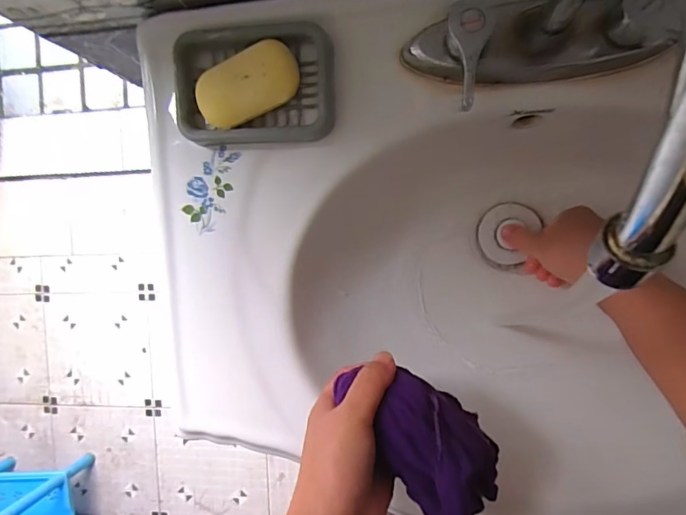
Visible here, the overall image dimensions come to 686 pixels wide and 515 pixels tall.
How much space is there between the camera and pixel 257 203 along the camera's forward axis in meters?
0.376

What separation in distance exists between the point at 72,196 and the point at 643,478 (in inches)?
50.40

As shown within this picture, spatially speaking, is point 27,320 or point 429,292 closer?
point 429,292

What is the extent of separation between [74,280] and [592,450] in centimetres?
123.5

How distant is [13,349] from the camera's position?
1273 millimetres

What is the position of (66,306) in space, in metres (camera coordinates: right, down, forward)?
(-0.710, 0.125, 1.235)

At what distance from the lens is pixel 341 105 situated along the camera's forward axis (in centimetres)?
36.1

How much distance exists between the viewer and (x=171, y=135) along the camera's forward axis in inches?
15.03

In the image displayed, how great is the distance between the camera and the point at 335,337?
409 millimetres

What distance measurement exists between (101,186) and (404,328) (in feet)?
3.444

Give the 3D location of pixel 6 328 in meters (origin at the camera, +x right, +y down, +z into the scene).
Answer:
(-0.885, 0.186, 1.267)

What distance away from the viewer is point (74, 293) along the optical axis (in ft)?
4.071

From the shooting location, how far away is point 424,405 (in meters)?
0.293

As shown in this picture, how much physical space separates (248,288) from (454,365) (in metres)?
0.198

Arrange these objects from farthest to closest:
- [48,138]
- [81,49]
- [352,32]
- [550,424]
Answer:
1. [48,138]
2. [81,49]
3. [550,424]
4. [352,32]

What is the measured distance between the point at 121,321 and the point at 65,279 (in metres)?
0.182

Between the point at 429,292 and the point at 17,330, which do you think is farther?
the point at 17,330

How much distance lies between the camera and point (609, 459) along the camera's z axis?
377 mm

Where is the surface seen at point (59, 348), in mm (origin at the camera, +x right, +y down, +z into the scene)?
(-729, 234, 1239)

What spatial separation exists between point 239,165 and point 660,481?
0.394m

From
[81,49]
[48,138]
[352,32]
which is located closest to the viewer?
[352,32]

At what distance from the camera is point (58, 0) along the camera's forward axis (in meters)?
0.360
